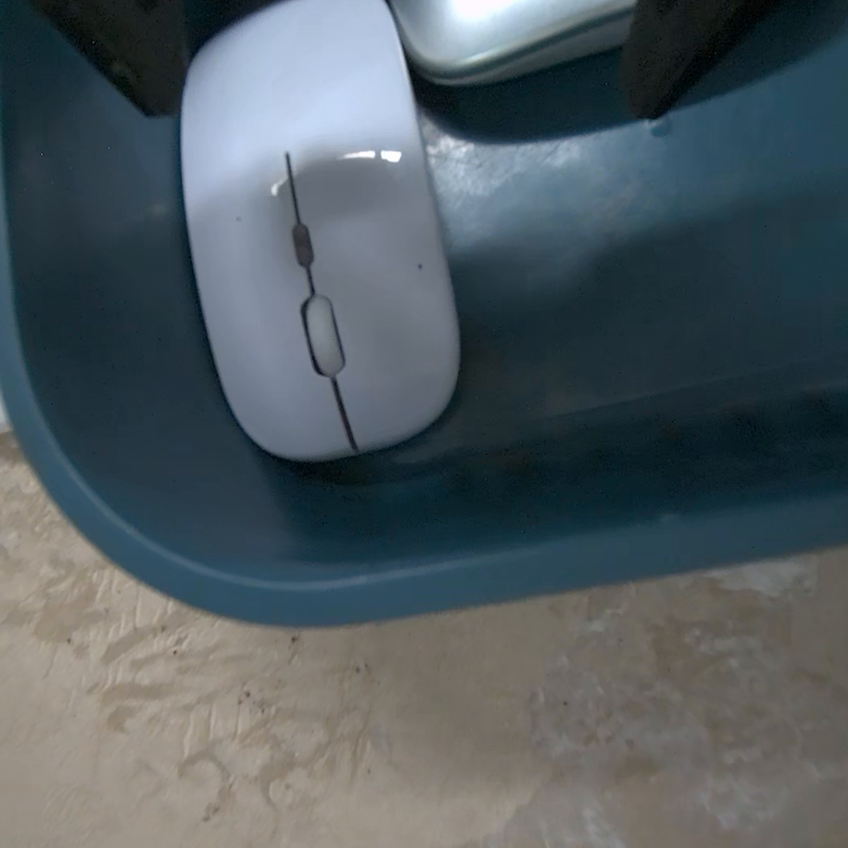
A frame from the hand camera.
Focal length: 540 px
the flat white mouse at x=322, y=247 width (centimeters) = 5
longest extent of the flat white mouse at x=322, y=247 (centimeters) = 9
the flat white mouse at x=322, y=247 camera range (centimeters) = 11
